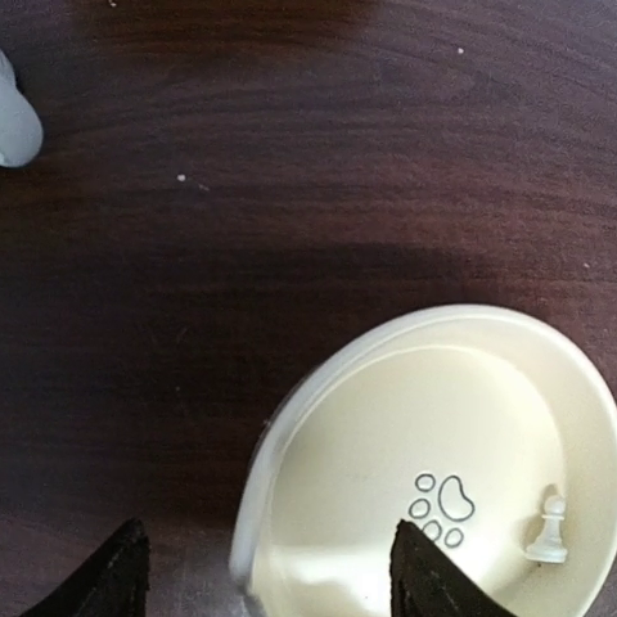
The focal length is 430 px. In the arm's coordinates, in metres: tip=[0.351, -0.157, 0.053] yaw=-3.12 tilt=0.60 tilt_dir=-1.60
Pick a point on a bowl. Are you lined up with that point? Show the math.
Bowl: pixel (458, 417)
Where the gripper would land if it went straight down: (267, 513)
Error right in the image ≈ 0.063 m
Error up in the image ≈ 0.028 m
Image right, in the arm's axes = (cos(yaw), sin(yaw)) = (cos(-3.12), sin(-3.12)) = (-1.000, -0.022)
Image up, in the arm's axes = (-sin(yaw), cos(yaw)) = (0.022, -1.000)
Move = error right · image right + error up · image up = 0.063 · (-1.000, -0.022) + 0.028 · (0.022, -1.000) = (-0.062, -0.029) m
Target = tip + move = (0.351, -0.157) + (-0.062, -0.029) = (0.289, -0.186) m
Distance to move = √((-0.062)² + (-0.029)²) = 0.068 m
Lined up (within 0.02 m)? 0.068 ≥ 0.02, so no
